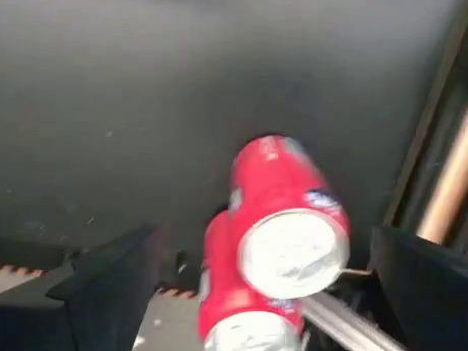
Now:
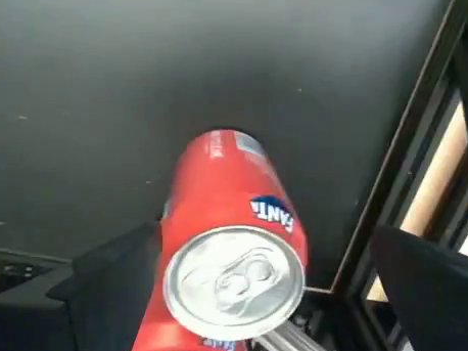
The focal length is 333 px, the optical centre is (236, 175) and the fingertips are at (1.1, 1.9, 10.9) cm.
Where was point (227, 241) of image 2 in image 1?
[286, 222]
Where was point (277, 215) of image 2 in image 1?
[322, 201]
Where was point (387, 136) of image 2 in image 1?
[411, 131]
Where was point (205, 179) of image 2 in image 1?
[263, 176]
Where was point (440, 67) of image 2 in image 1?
[459, 72]
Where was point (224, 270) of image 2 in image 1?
[284, 245]
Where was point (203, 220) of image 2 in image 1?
[269, 206]
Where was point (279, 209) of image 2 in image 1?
[324, 196]
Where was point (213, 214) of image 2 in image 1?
[275, 202]
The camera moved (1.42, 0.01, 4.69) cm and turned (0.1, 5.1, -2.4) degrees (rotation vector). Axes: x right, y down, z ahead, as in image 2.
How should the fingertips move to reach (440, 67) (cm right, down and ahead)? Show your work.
Same point in image 1: (459, 72)
Lens distortion: small
Corrected for the turn = (459, 72) rotated by (-0.1, -5.1, 2.4) degrees = (422, 86)
Shift in y = 86 - 67 = 19 px
Pixels from centre = 86 - 175 = -89 px
Depth = (focal length * move down - pixels from centre * move ahead) / shift = (333 * 0.01 - (-89) * 4.69) / 19 = (3.33 - (-417.41)) / 19 = 420.74 / 19 = 22.1 cm
Right of the camera ≈ 13.7 cm
Down from the camera ≈ -7.3 cm
Offset = (right, down, depth) - fingertips = (13.7, -7.3, 22.1) - (1.1, 1.9, 10.9) = (12.6, -9.2, 11.2) cm
Between the fingers? no
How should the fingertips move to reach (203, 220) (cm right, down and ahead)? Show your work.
Same point in image 1: (269, 206)
Lens distortion: small
Corrected for the turn = (269, 206) rotated by (-0.1, -5.1, 2.4) degrees = (238, 207)
Shift in x = 238 - 203 = 35 px
Pixels from centre = 238 - 236 = 2 px
Depth = (focal length * move right - pixels from centre * move ahead) / shift = (333 * 1.42 - 2 * 4.69) / 35 = (472.86 - 9.38) / 35 = 463.48 / 35 = 13.2 cm
Right of the camera = (x - centre x) * depth / focal length = (203 - 236) * 13.2 / 333 = -1.3 cm
Down from the camera = (y - centre y) * depth / focal length = (220 - 175) * 13.2 / 333 = 1.8 cm
Offset = (right, down, depth) - fingertips = (-1.3, 1.8, 13.2) - (1.1, 1.9, 10.9) = (-2.4, -0.1, 2.3) cm
Between the fingers? no
